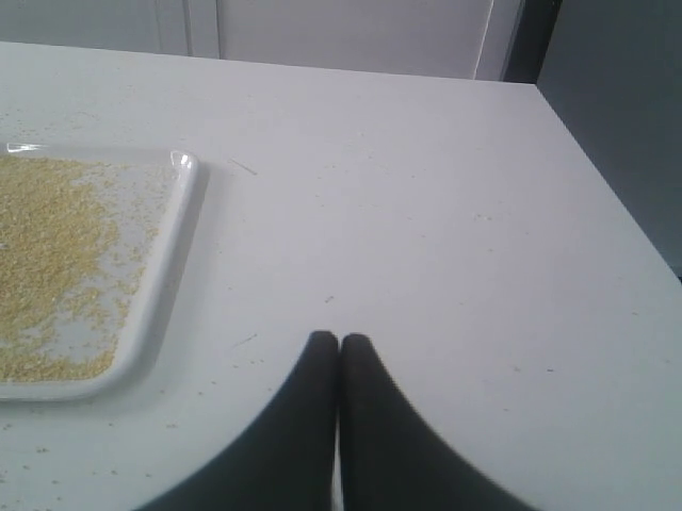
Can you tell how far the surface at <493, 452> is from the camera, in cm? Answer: 26.1 centimeters
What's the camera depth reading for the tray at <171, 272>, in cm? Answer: 34.9 centimeters
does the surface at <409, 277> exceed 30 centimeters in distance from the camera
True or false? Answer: True
